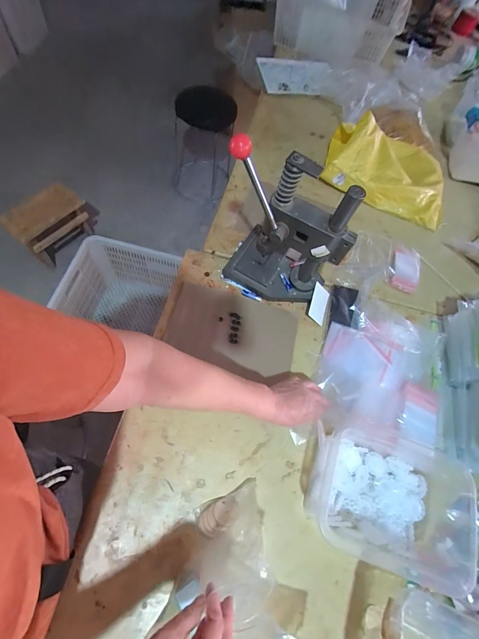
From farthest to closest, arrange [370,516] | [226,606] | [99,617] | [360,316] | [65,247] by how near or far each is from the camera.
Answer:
[65,247] → [360,316] → [370,516] → [99,617] → [226,606]

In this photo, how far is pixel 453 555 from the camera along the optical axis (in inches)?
20.33

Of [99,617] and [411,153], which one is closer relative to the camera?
[99,617]

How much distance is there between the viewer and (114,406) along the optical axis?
332 mm

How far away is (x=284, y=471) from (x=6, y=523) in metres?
0.441

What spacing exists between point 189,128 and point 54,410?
2.076 meters

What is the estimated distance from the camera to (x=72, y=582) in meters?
0.451

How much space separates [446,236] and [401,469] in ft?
2.271

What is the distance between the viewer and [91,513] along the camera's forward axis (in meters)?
0.488

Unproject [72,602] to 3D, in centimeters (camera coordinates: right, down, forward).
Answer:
(-25.2, 42.6, 44.3)

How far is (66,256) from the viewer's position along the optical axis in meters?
1.553

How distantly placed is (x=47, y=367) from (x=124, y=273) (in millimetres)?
1259

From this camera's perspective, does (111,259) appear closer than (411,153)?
No

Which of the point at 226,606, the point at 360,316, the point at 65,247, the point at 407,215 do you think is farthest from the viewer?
the point at 65,247

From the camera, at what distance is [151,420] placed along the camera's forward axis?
559 millimetres

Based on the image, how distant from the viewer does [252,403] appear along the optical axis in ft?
1.440

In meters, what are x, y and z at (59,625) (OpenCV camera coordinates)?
(-0.265, 0.450, 0.432)

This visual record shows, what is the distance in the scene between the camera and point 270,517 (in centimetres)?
52.4

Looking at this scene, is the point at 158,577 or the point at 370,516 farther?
the point at 370,516

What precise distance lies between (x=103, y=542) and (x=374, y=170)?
1.076m

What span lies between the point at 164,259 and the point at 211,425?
0.877 meters

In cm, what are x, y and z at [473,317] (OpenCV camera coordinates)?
(52.2, -0.5, 65.5)

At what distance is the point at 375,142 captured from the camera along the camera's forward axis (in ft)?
2.771
